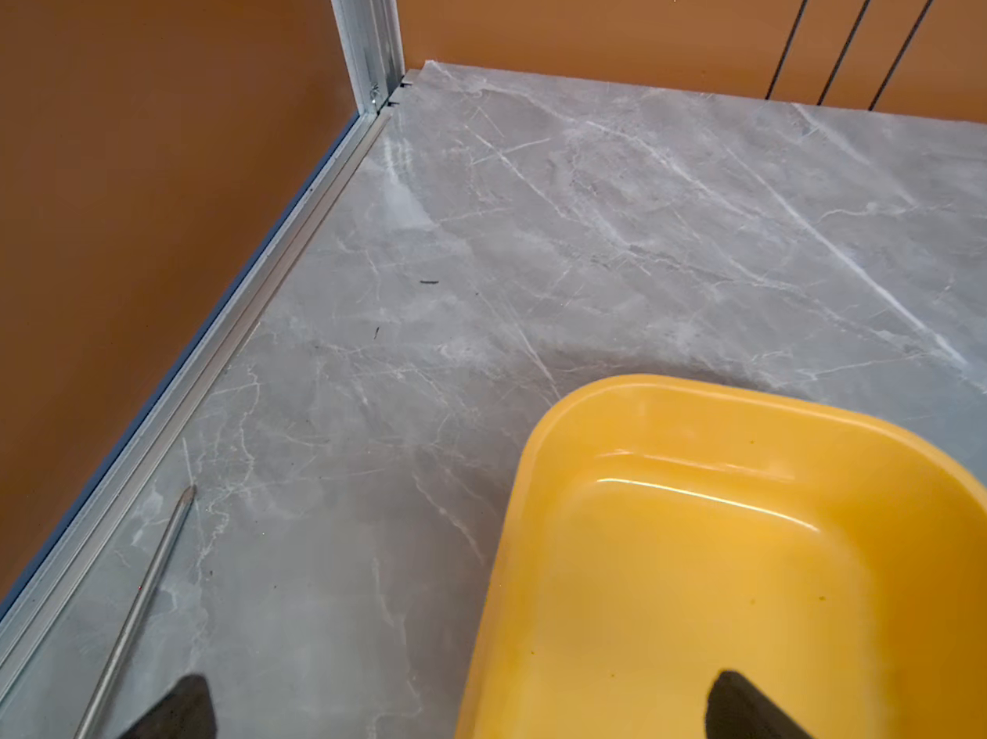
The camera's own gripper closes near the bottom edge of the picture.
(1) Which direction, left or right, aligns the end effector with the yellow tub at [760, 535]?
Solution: right
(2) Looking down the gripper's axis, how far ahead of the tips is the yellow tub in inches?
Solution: approx. 5.0 inches
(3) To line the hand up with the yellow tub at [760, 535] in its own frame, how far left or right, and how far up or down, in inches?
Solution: 5.4 inches right, 2.8 inches down
